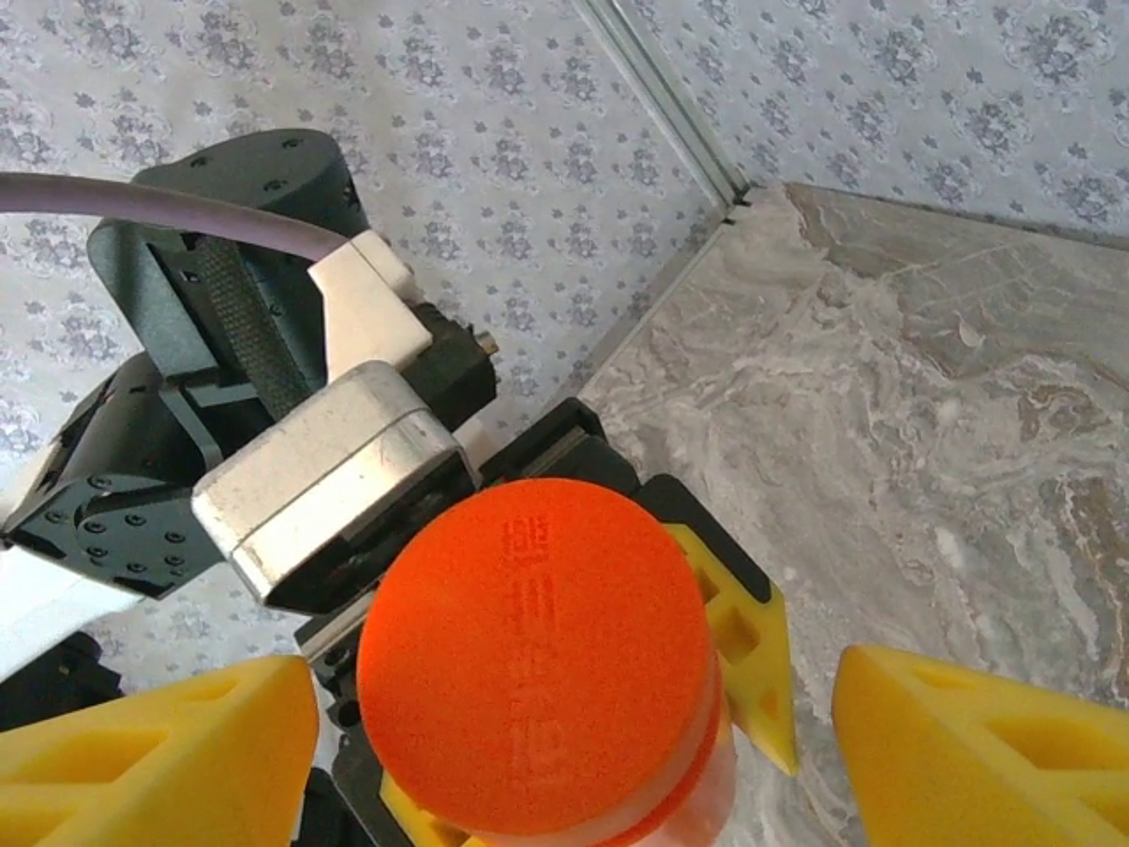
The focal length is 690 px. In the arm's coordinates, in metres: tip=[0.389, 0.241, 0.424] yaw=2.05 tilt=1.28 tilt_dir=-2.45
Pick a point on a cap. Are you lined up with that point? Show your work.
Cap: at (531, 643)
Where the gripper would land if lowered straight down: (574, 685)
Offset right in the picture ≈ -0.001 m
Offset up in the picture ≈ 0.003 m
Picture right, in the arm's axes = (cos(yaw), sin(yaw)) = (cos(2.05), sin(2.05)) = (-0.461, 0.887)
Picture up, in the arm's axes = (-sin(yaw), cos(yaw)) = (-0.887, -0.461)
Move = offset right × picture right + offset up × picture up = -0.001 × (-0.461, 0.887) + 0.003 × (-0.887, -0.461) = (-0.002, -0.002) m
Target = tip + move = (0.389, 0.241) + (-0.002, -0.002) = (0.387, 0.239) m
Length of the move = √((-0.002)² + (-0.002)²) = 0.003 m
Lined up (within 0.02 m)? 0.003 < 0.02, so yes
